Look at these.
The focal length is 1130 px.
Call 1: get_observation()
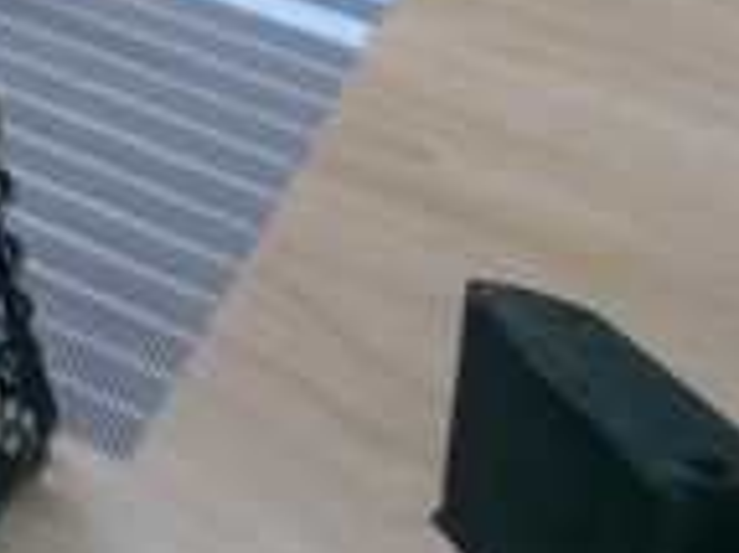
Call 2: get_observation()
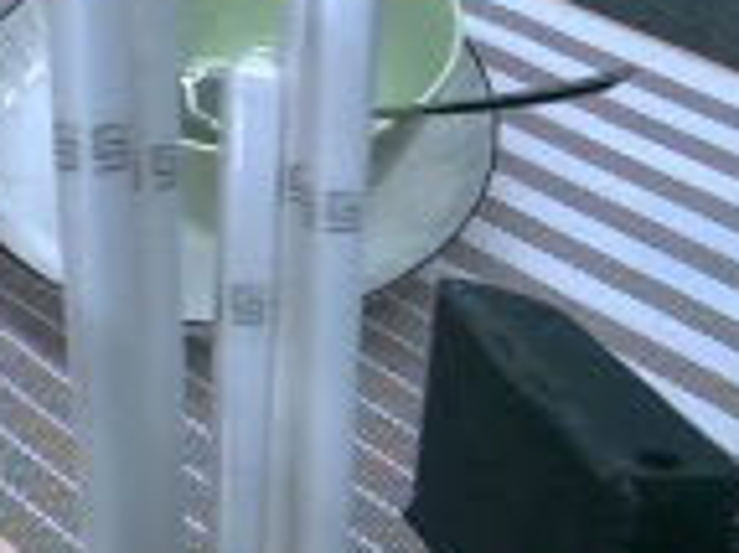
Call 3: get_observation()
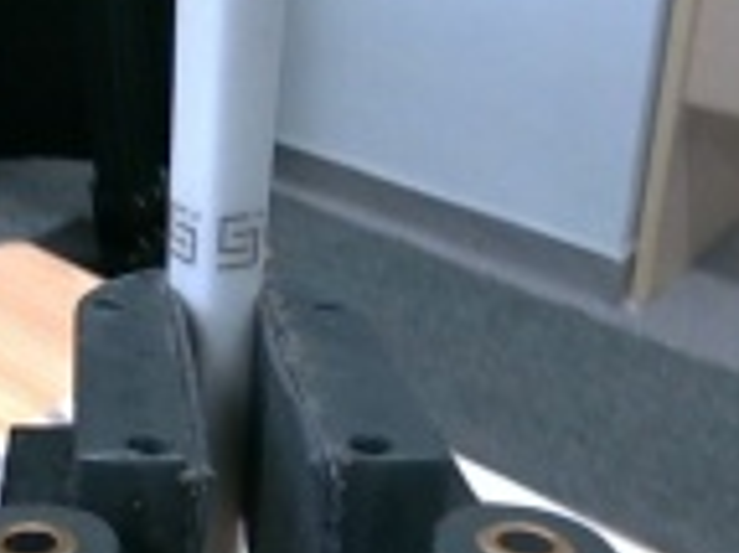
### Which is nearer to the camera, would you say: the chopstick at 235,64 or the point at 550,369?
chopstick at 235,64

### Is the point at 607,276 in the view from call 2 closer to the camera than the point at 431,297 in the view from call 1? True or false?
False

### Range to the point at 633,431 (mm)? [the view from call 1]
81

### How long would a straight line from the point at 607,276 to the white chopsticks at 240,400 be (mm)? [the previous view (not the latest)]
253

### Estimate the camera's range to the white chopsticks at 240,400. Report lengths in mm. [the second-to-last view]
152

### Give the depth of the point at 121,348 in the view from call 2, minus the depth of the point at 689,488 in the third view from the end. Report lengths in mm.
52

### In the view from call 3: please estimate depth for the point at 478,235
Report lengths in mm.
1874

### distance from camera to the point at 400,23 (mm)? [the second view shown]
369

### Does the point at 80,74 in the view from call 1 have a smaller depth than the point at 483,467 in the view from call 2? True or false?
False

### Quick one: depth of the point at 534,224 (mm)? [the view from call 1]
323

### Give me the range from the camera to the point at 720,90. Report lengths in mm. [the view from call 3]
1569

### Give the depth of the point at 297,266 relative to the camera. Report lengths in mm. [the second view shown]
150

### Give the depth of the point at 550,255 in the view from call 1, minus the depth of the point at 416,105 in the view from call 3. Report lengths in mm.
-1535

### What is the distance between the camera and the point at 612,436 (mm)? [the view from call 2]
81

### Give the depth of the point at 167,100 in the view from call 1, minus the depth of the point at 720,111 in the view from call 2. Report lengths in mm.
-111

